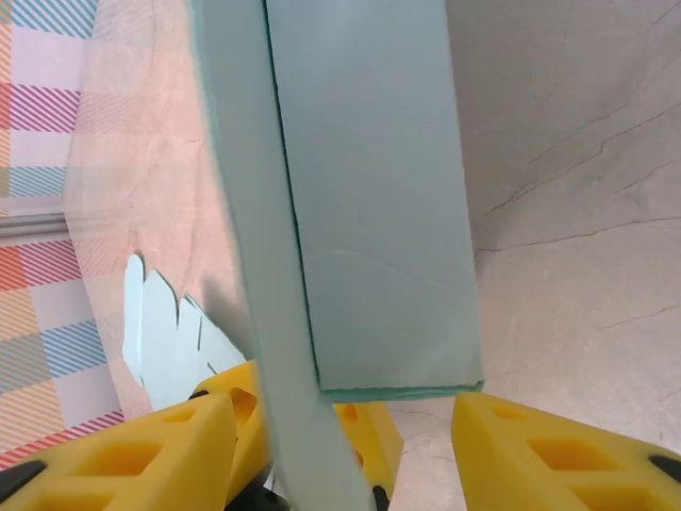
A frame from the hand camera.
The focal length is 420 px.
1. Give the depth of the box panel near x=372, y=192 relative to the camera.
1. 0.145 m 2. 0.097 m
2.
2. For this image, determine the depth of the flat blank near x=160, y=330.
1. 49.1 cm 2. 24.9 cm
1.
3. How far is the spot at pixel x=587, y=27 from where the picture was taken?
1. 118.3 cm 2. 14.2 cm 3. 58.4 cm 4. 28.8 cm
2.
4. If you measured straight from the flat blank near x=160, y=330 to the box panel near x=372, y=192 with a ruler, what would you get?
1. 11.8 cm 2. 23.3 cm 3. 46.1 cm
3.
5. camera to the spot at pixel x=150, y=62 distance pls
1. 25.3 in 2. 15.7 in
2.
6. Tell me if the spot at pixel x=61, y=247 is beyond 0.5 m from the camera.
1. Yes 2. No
1.
